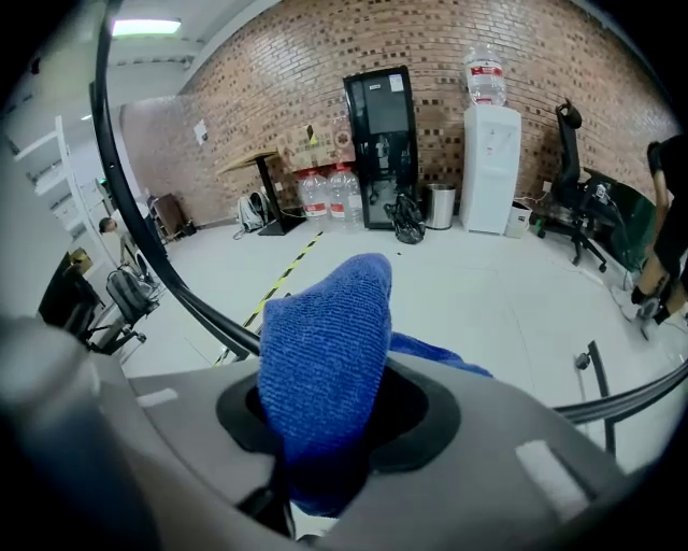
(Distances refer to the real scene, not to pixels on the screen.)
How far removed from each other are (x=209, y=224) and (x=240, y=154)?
1.756 metres

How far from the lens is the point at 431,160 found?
3.313ft

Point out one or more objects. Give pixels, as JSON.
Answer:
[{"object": "cloth", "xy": [321, 354]}]

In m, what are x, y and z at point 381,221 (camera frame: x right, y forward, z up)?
(0.286, 1.085, 0.359)

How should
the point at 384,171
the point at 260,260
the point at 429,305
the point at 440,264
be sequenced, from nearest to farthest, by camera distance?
the point at 429,305 → the point at 440,264 → the point at 384,171 → the point at 260,260

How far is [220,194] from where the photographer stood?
200.6 centimetres

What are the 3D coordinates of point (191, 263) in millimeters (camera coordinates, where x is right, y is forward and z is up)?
(-1631, 1408, 101)

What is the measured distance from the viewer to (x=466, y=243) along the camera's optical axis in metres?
0.833

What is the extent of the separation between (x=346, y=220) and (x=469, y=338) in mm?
1015

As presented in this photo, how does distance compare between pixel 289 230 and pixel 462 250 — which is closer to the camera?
pixel 462 250

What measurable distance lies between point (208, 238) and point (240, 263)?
1605 mm

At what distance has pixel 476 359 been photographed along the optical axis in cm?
36.7

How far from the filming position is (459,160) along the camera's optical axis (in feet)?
3.022

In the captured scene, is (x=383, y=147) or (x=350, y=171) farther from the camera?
(x=350, y=171)

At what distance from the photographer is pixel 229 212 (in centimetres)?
217.9

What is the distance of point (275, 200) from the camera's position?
1438 mm

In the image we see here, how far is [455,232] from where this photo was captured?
948 millimetres

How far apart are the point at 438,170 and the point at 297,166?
3.567 feet
